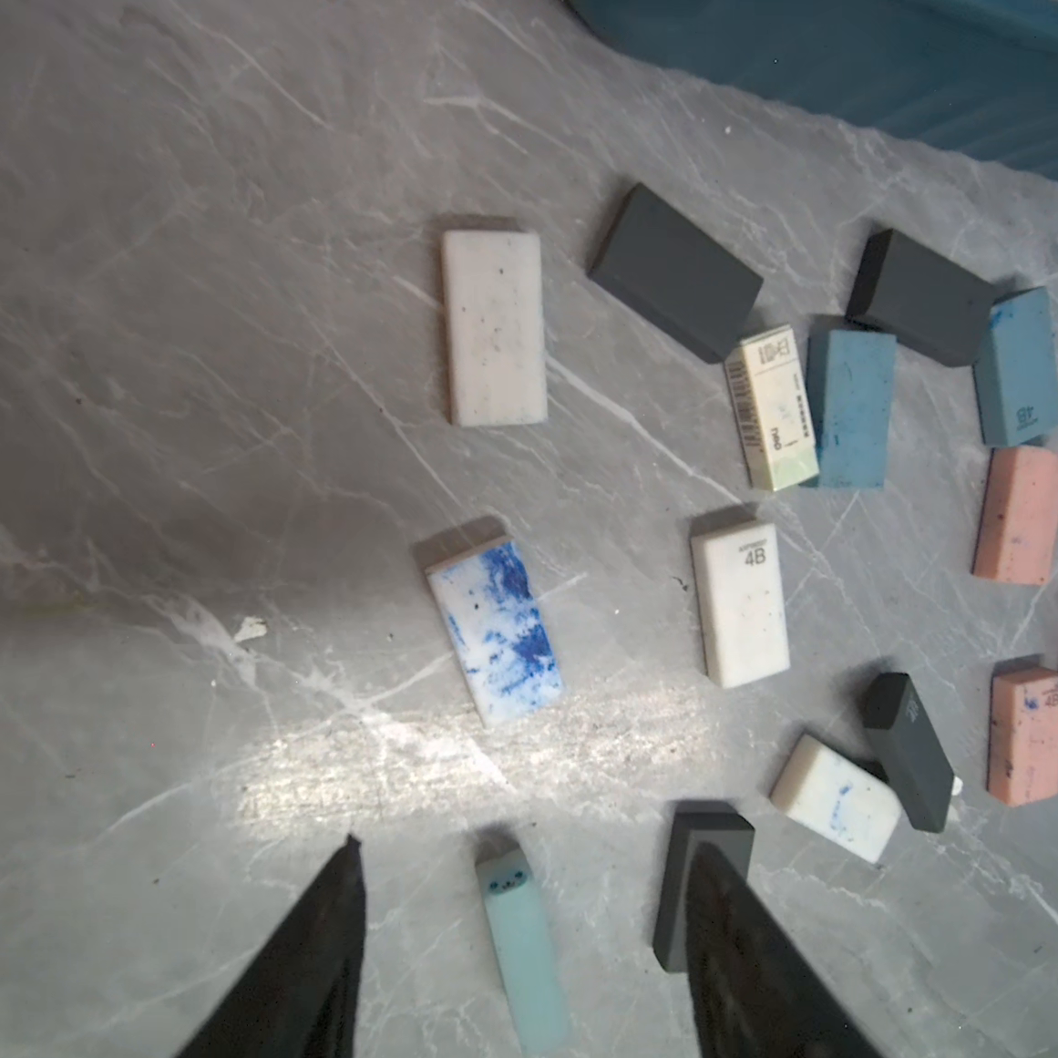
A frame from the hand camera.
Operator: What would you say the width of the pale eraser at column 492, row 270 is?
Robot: 0.024 m
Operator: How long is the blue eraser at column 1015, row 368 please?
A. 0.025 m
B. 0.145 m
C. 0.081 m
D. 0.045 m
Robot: D.
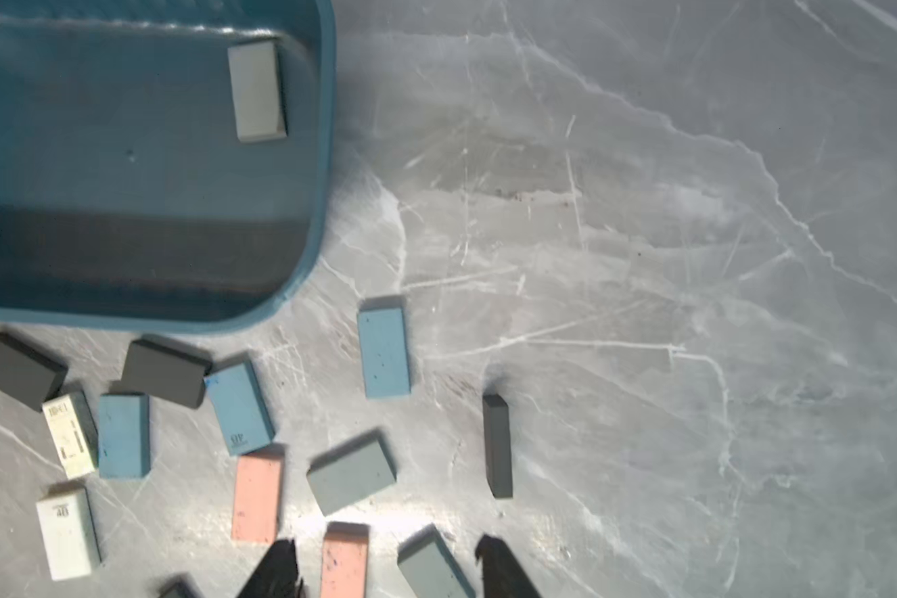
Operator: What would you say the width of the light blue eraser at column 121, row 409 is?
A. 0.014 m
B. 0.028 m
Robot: B.
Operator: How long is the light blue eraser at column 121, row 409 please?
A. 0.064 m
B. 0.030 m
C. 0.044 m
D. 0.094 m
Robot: C.
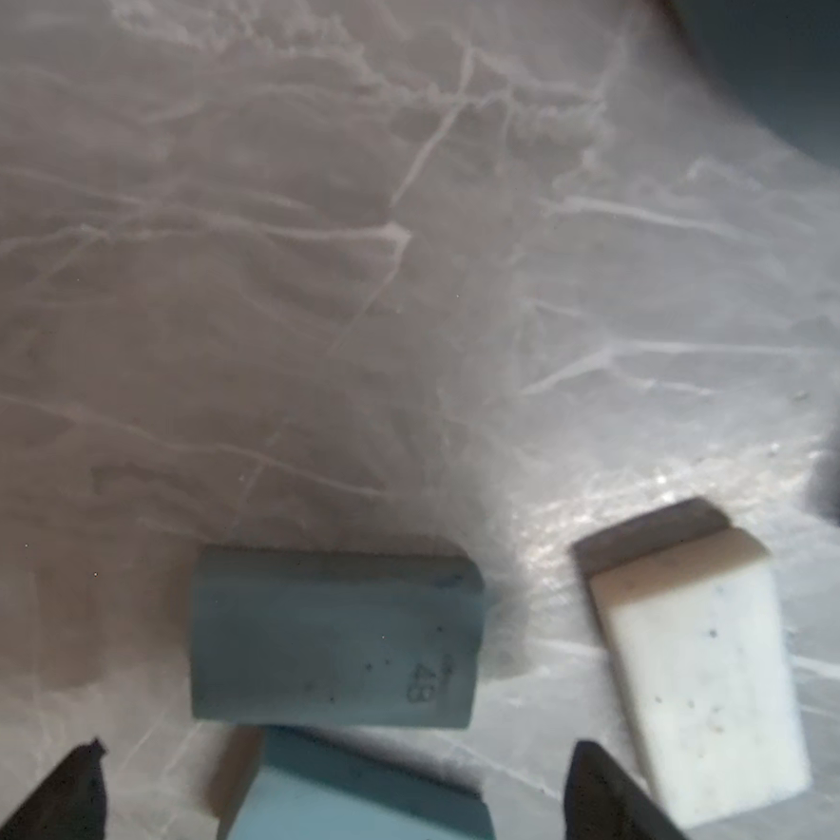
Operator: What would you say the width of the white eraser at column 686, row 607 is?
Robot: 0.024 m
